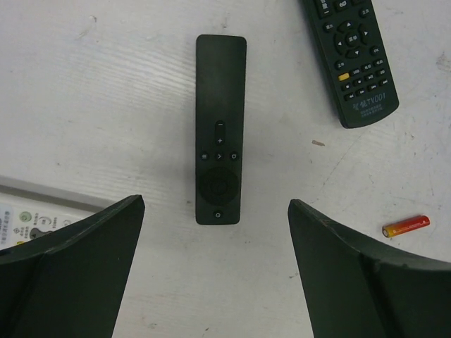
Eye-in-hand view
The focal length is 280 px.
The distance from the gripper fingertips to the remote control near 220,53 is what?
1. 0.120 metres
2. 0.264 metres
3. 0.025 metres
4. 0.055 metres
1
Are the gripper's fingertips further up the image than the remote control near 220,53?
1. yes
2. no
2
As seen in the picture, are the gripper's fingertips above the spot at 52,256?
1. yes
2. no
1
